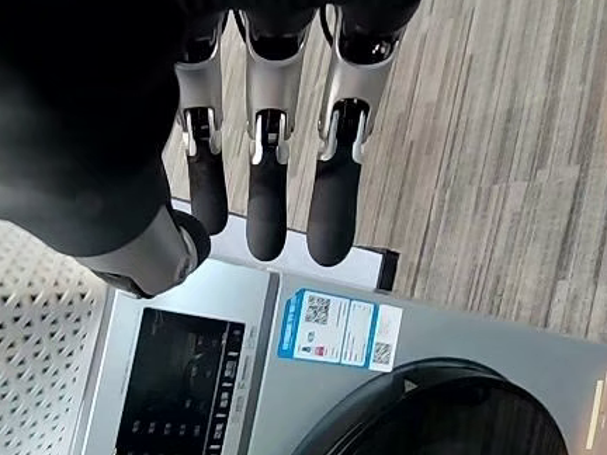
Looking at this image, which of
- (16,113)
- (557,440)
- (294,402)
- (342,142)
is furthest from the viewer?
(557,440)

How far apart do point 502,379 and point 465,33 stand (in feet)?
3.207

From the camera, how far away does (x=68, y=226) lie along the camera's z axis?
0.239ft

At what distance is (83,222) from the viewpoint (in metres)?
0.073

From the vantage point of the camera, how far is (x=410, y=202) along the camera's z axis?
1197 millimetres

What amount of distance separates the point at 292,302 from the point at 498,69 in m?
0.932

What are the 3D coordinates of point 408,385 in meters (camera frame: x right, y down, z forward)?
(0.102, 0.155, 0.440)

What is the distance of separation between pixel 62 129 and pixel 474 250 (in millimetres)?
1027

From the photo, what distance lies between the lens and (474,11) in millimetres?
1225

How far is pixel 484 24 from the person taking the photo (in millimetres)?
1186

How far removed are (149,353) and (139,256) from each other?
0.272 metres

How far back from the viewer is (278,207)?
0.156m

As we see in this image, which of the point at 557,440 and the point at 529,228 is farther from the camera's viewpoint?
the point at 529,228

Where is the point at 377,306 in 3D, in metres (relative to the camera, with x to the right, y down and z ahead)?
(0.073, 0.079, 0.450)

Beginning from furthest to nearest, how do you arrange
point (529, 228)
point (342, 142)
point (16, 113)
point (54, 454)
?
point (529, 228) → point (54, 454) → point (342, 142) → point (16, 113)

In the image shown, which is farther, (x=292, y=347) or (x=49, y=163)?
(x=292, y=347)

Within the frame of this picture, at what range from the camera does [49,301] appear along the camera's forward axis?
288 mm

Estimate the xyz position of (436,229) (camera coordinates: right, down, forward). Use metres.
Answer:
(0.308, 0.008, 1.110)

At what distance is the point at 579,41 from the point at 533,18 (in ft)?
0.459

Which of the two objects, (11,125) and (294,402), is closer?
(11,125)

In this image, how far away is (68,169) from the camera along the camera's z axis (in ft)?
0.210

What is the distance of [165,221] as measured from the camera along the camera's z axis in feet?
0.290

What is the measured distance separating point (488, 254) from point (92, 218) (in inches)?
39.32
